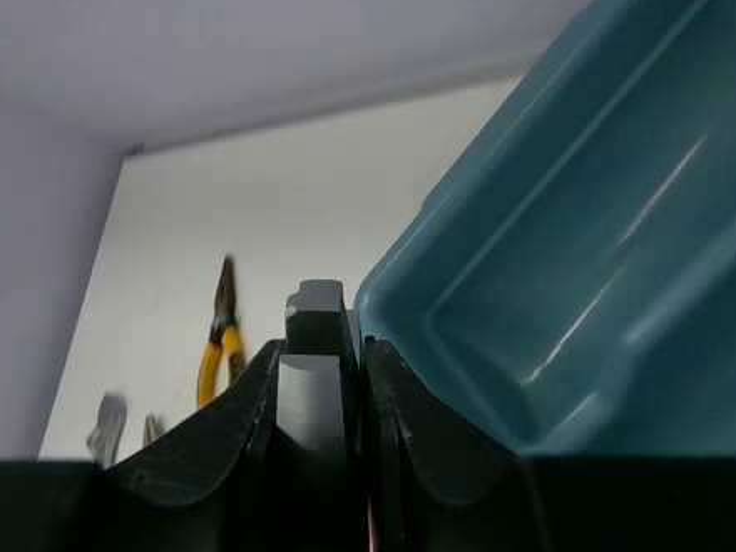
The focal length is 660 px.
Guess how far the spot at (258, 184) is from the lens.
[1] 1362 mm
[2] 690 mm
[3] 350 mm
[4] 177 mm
2
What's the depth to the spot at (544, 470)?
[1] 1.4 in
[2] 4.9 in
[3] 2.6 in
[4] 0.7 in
1
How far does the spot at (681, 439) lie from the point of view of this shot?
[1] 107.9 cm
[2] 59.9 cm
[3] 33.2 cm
3
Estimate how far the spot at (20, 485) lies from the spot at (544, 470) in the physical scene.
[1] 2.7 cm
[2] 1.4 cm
1
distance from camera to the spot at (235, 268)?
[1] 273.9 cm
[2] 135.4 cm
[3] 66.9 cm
3
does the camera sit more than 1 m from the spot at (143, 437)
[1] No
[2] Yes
1
